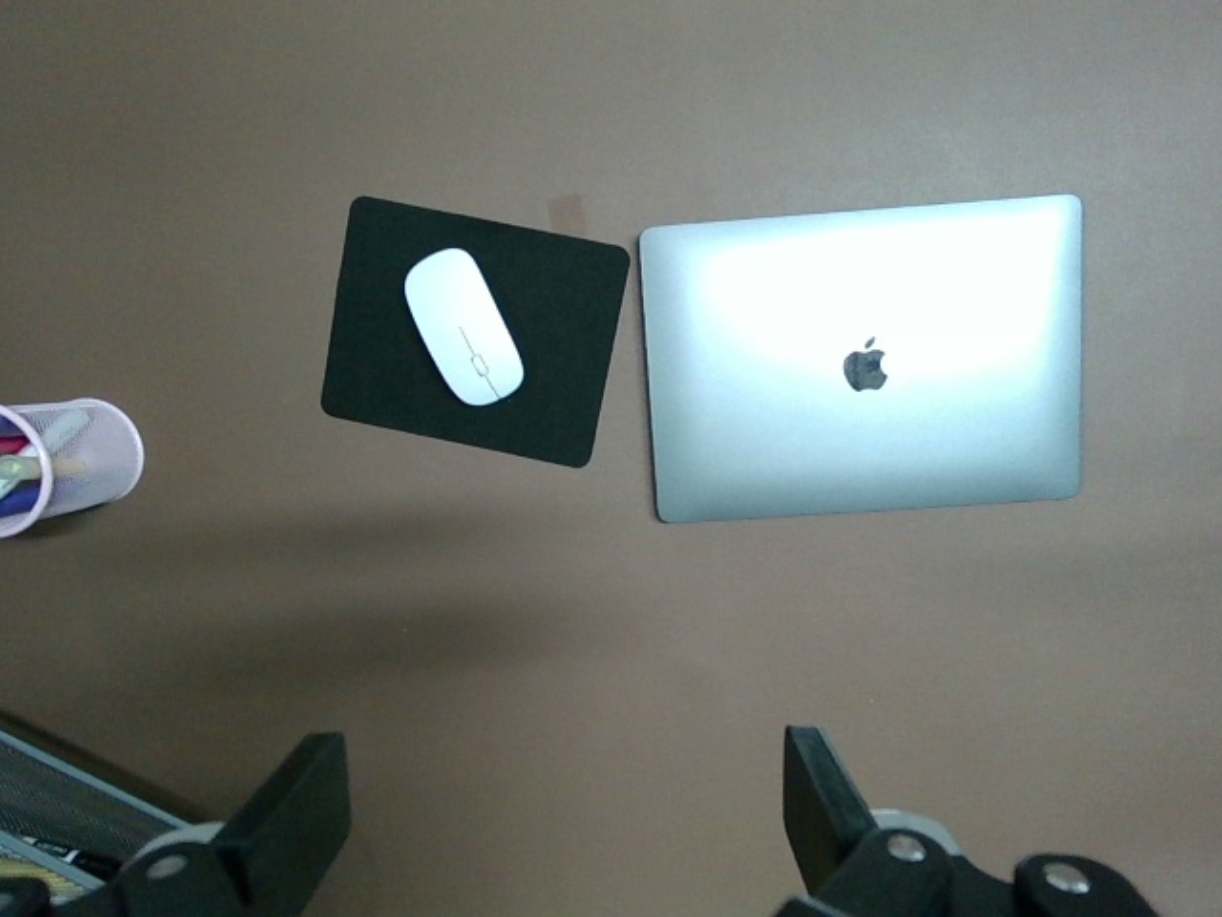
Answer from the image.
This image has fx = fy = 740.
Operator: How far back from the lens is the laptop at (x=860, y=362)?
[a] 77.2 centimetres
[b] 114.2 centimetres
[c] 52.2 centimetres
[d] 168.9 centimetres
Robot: c
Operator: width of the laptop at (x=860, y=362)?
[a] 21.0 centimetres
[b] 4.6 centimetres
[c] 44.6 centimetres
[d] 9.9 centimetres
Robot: a
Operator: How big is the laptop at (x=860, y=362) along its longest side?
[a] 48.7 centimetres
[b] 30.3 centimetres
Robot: b
